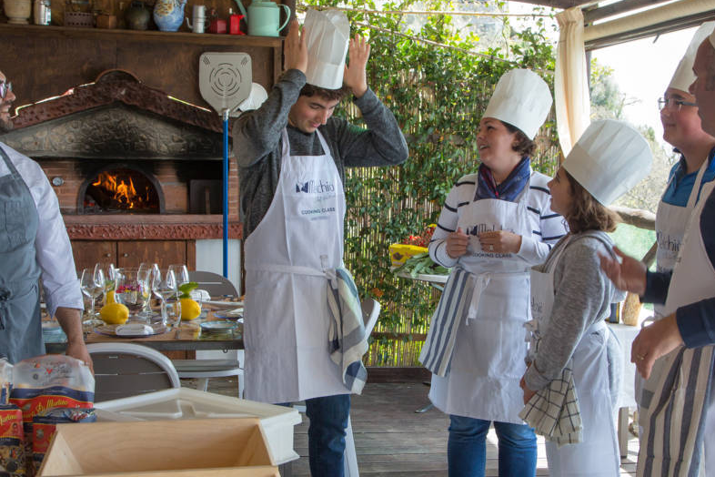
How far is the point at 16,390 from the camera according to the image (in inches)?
61.8

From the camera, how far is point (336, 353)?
3.17 meters

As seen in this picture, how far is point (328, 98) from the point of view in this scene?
3177mm

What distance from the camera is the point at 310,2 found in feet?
22.8

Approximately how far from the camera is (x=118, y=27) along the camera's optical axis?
6252mm

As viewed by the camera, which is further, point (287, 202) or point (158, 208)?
point (158, 208)

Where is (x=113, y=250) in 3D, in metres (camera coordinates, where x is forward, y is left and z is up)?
(6.23, 1.75, -0.09)

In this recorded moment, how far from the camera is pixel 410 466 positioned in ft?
15.0

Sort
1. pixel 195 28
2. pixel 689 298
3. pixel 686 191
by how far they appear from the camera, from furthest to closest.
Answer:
pixel 195 28 → pixel 686 191 → pixel 689 298

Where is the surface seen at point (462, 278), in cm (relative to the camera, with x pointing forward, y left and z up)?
(334, -41, -15)

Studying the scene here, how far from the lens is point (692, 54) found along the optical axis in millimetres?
2670

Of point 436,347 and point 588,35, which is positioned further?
point 588,35

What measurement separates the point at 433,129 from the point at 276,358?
12.4 feet

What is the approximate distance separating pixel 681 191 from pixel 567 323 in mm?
525

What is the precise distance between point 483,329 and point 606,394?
1.84 ft

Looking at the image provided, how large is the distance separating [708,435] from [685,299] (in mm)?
316

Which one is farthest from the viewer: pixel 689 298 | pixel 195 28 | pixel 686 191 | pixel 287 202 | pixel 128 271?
pixel 195 28

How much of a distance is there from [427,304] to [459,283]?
3.38 metres

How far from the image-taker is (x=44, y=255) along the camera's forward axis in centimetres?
262

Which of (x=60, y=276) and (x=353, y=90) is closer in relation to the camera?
(x=60, y=276)

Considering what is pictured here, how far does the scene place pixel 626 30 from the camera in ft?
19.5

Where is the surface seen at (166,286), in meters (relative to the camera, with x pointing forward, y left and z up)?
(3.93, 0.87, -0.22)

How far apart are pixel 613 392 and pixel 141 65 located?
180 inches
